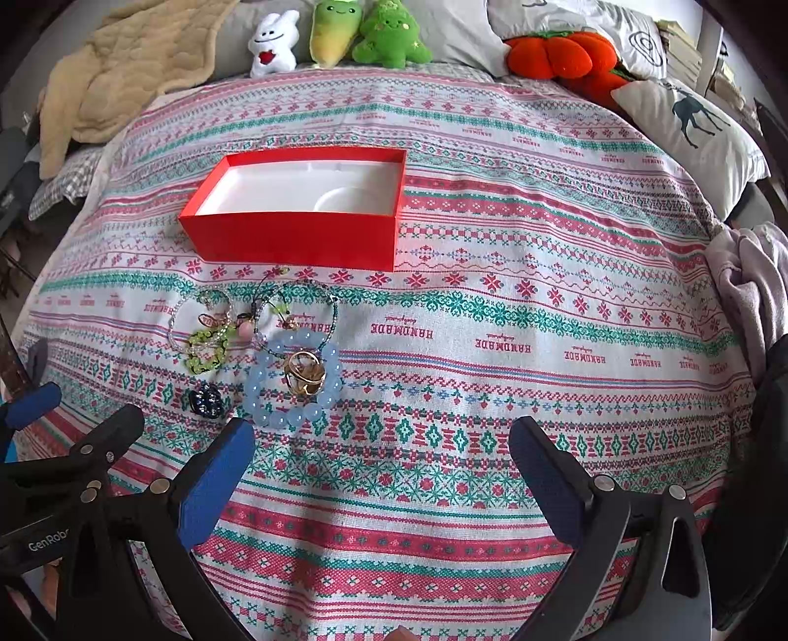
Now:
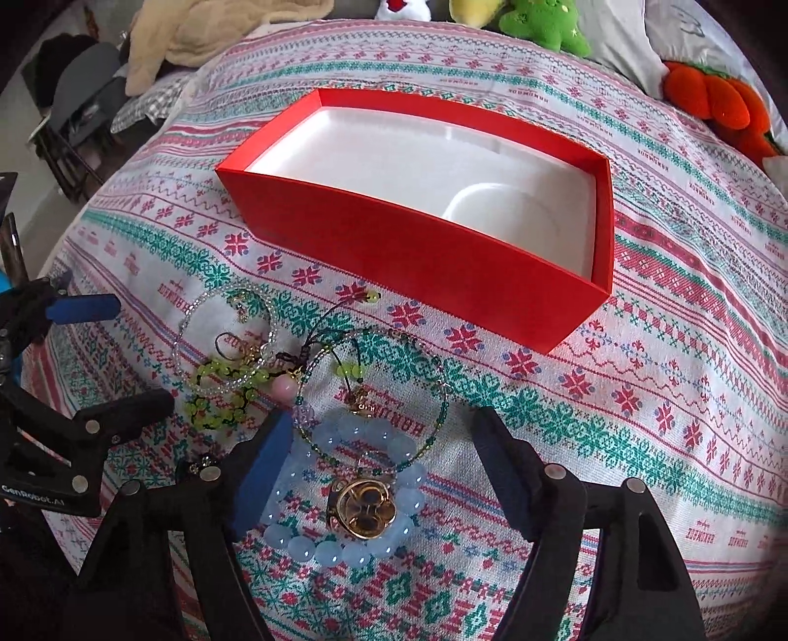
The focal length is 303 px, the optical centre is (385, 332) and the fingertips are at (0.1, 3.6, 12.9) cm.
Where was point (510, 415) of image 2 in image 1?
[376, 300]
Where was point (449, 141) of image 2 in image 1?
[310, 171]
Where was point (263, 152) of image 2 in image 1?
[202, 202]
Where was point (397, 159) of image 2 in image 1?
[282, 190]
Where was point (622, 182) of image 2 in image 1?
[442, 158]
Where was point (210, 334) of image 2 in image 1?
[191, 320]
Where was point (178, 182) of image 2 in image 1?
[136, 238]
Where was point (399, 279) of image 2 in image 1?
[297, 256]
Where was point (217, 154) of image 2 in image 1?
[159, 214]
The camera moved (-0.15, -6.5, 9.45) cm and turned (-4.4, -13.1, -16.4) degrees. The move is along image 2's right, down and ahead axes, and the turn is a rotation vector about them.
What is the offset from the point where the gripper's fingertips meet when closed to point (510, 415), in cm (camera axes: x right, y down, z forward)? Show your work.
Same point in image 1: (376, 300)
Lens distortion: small
Corrected for the turn = (376, 300) rotated by (4.4, 13.1, 16.4) degrees = (459, 284)
Shift in y = 284 − 415 = -131 px
Pixels from centre = 284 − 332 = -48 px
Depth = (focal length × move down − pixels from centre × move ahead) ÷ shift = (303 × (-6.5) − (-48) × 9.45) ÷ (-131) = (-1969.5 − (-453.6)) ÷ (-131) = -1515.9 ÷ (-131) = 11.6 cm
Right of the camera ≈ 5.2 cm
Down from the camera ≈ 3.4 cm
From the fingertips = (right, down, depth) − fingertips = (5.2, 3.4, 11.6) − (0.1, 3.6, 12.9) = (5.1, -0.2, -1.3) cm
Would the fingertips close on that exact spot? no
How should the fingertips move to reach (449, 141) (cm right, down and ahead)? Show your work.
Same point in image 1: (310, 171)
Lens distortion: too large to triangulate
Depth ≈ 13.9 cm
Right of the camera ≈ 3.5 cm
Down from the camera ≈ -10.5 cm
From the fingertips = (right, down, depth) − fingertips = (3.5, -10.5, 13.9) − (0.1, 3.6, 12.9) = (3.4, -14.1, 1.0) cm
Would the fingertips close on that exact spot? no
